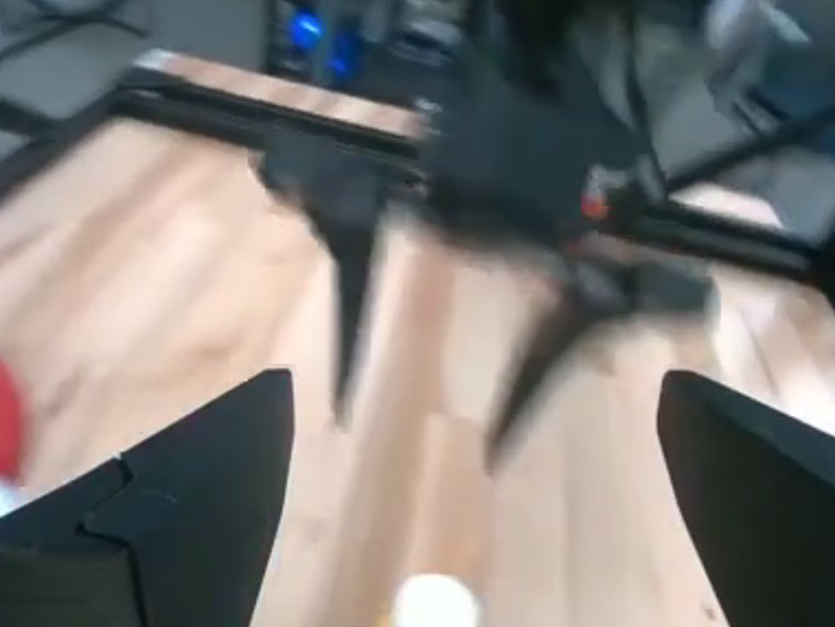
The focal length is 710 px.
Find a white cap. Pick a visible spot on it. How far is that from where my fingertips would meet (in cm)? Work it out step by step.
Where the fingertips would meet: at (493, 398), depth ≈ 11.0 cm
White cap: at (435, 603), depth ≈ 24.5 cm
Forward = object depth - fingertip depth = 24.5 - 11.0 = 13.5 cm
Right of the fingertips ≈ -0.7 cm
Down from the fingertips ≈ 9.5 cm
Distance = √(forward² + right² + down²) = √(13.5² + (-0.7)² + 9.5²) = 16.5 cm
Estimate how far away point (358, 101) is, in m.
0.850
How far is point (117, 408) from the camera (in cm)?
40.8
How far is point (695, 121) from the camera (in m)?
3.199
